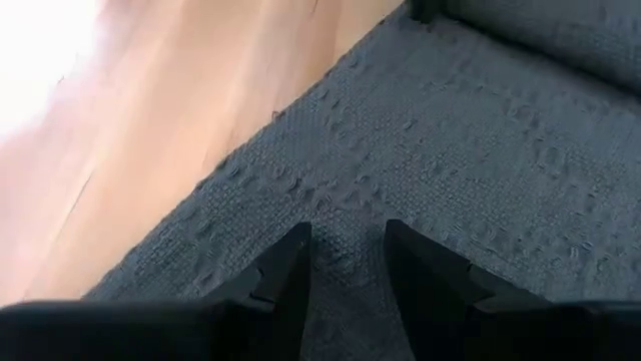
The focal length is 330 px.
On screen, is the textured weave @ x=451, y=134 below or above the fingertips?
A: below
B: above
B
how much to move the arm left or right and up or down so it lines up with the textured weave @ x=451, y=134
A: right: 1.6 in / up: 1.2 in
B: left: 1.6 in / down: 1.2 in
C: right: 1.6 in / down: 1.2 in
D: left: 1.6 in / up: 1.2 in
A
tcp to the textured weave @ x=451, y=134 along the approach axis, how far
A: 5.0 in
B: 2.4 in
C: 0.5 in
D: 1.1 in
D
